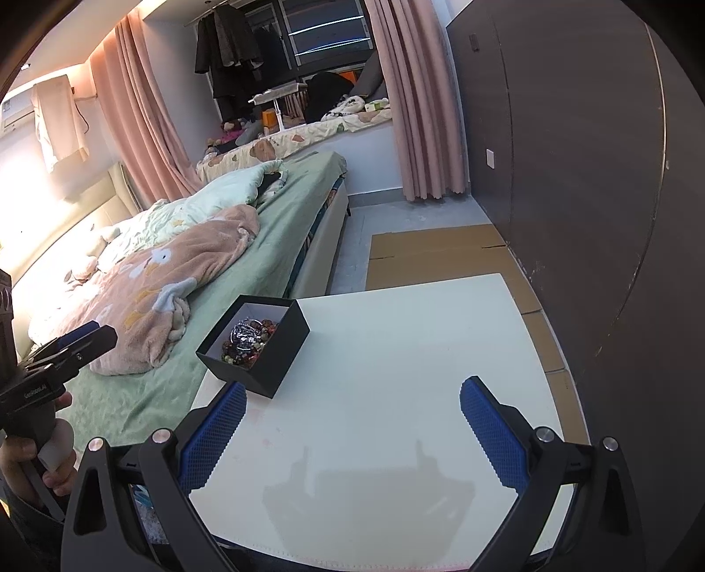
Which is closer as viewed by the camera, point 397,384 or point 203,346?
point 397,384

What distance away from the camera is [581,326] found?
56.2 cm

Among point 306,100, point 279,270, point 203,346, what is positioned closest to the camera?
point 203,346

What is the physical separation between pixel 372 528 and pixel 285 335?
239mm

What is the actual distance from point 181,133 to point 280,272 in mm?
1982

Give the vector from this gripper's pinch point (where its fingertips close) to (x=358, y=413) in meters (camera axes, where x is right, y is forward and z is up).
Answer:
(0.006, 0.141, -0.083)

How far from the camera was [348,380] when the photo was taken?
12.02 inches

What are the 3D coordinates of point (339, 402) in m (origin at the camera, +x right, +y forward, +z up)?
(-0.013, 0.285, -0.112)

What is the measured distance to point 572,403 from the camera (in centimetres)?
54.0

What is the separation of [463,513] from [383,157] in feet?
6.00

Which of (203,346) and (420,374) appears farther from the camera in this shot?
(203,346)

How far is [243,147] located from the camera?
1.61 metres

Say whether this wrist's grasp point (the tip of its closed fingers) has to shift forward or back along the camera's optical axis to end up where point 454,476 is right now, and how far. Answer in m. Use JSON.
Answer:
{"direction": "forward", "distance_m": 0.064}

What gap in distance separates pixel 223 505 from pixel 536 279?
1.12 meters

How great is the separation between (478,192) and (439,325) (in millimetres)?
1507

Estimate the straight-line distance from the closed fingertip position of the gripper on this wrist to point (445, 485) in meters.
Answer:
0.16

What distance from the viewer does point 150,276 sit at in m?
0.52

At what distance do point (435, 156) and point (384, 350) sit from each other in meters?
1.50

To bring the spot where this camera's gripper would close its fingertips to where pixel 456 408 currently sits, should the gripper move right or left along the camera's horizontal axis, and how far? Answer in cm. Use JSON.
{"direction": "right", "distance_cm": 10.4}

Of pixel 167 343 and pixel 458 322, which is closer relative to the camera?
pixel 458 322

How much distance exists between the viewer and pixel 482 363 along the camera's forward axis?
27.3 centimetres

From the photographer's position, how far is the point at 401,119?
1276 mm

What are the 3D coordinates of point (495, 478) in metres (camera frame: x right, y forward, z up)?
(0.128, 0.177, -0.158)

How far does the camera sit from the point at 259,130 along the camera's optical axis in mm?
1994

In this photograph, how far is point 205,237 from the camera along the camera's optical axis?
0.62 m

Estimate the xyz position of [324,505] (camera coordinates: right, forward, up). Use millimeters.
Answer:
(-26, 199, -190)

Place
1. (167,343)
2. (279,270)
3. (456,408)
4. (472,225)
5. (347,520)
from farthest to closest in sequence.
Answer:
(472,225), (279,270), (167,343), (456,408), (347,520)
